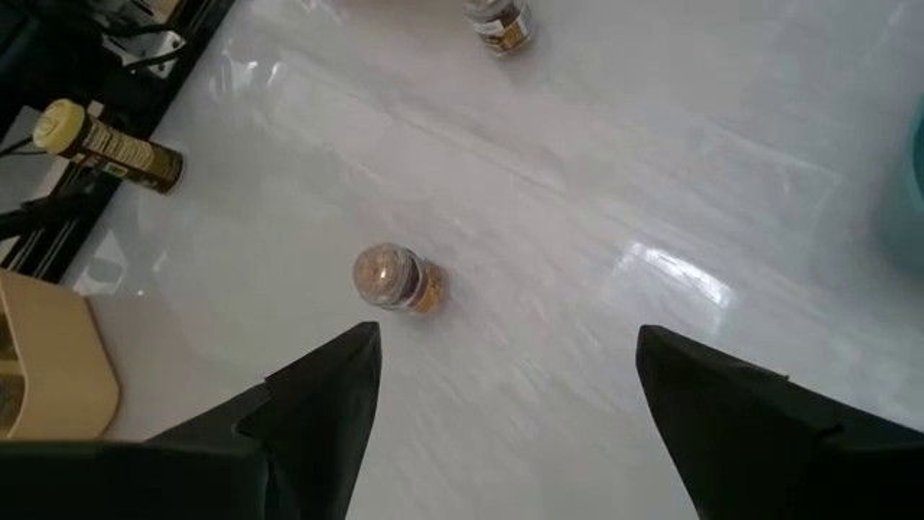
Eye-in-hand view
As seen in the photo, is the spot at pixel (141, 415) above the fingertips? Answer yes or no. no
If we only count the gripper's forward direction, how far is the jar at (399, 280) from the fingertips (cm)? 15.6
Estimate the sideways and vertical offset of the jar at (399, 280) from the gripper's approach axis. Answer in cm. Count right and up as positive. [-5.2, -5.1]
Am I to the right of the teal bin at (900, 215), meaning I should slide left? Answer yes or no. no
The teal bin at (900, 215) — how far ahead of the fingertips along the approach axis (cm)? 11.9
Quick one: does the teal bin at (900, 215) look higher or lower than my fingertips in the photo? higher
